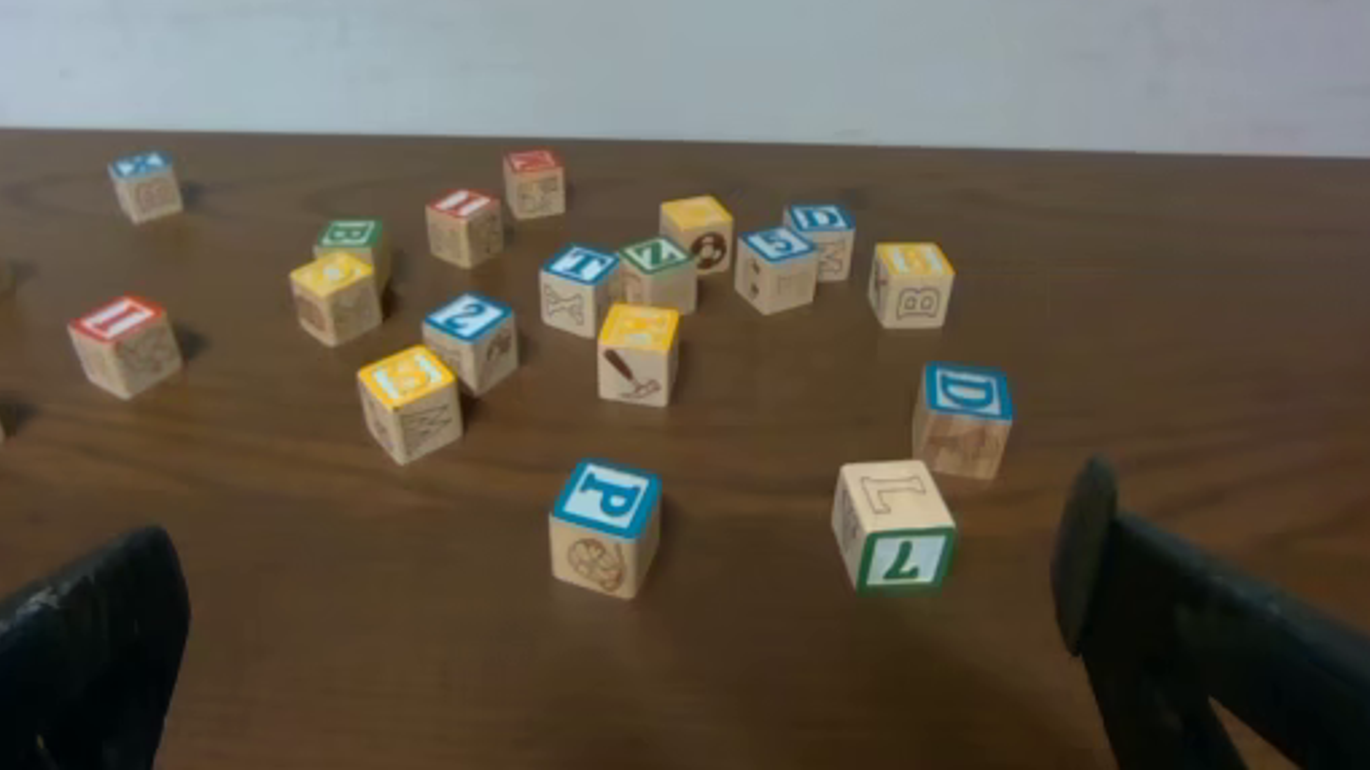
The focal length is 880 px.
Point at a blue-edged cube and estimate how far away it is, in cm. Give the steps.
Pixel: (962, 421)
Opposite edges: (953, 475), (972, 366)
Span in the image = sqrt((972 - 953)**2 + (475 - 366)**2) = 111 px
True span ~ 4.3 cm
Depth = focal length * true span / span in the image = 880 * 4.3 / 111 = 34.1 cm
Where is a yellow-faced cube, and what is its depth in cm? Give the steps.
Pixel: (407, 383)
Opposite edges: (392, 355), (431, 450)
Span in the image = sqrt((431 - 392)**2 + (450 - 355)**2) = 103 px
True span ~ 4.1 cm
Depth = focal length * true span / span in the image = 880 * 4.1 / 103 = 35.0 cm
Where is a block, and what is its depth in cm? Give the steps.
Pixel: (604, 523)
Opposite edges: (589, 587), (619, 467)
Span in the image = sqrt((619 - 589)**2 + (587 - 467)**2) = 124 px
True span ~ 4.1 cm
Depth = focal length * true span / span in the image = 880 * 4.1 / 124 = 29.1 cm
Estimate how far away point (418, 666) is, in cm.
27.3
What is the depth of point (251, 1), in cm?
58.9
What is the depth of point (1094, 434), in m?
0.359
